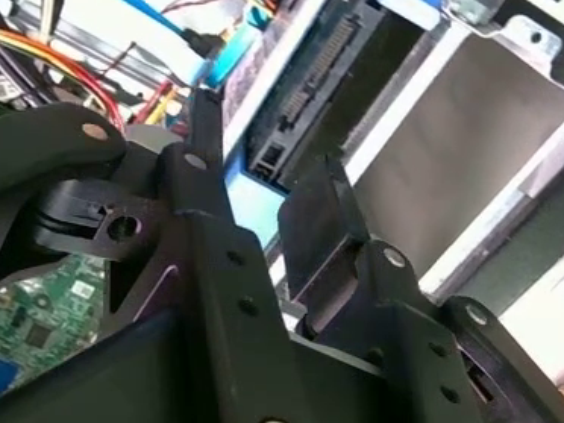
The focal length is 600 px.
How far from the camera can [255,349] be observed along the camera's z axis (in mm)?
76

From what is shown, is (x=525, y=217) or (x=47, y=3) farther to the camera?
(x=47, y=3)

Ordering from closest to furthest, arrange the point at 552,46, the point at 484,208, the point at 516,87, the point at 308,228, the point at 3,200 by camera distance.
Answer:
the point at 3,200 → the point at 308,228 → the point at 552,46 → the point at 484,208 → the point at 516,87

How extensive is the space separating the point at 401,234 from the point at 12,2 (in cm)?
23.0

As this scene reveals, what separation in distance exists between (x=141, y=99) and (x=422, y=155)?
158 millimetres

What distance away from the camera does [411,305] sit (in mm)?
117

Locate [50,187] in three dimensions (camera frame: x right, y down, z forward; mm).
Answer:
(-39, -4, 97)

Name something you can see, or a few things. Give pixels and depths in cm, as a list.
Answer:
- dark connector strip (319, 84): 18.2 cm

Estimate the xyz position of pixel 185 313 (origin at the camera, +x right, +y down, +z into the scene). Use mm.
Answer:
(-14, 14, 83)

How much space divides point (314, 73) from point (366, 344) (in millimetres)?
100

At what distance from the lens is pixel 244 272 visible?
0.291ft

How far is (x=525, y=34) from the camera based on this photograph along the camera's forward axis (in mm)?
172

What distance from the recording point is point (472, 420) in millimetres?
87

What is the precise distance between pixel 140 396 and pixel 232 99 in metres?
0.157

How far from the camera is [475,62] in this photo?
0.283 metres

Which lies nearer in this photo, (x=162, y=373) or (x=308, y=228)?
(x=162, y=373)

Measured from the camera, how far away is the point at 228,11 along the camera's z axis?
1.032ft

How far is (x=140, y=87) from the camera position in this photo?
334 millimetres
